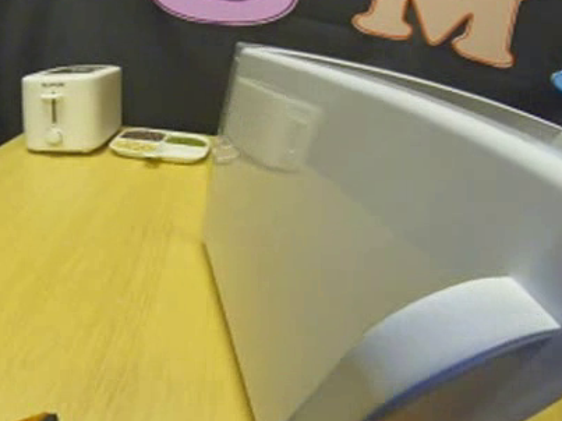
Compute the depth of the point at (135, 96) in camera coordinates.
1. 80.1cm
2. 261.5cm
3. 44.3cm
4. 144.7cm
1.
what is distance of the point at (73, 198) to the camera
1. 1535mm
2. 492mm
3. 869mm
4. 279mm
2.
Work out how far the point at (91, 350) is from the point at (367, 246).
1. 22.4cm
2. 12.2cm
1.
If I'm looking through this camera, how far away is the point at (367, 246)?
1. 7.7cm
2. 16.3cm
2.
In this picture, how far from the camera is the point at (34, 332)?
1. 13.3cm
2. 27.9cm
2.
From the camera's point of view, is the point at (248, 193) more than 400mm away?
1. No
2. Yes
1.
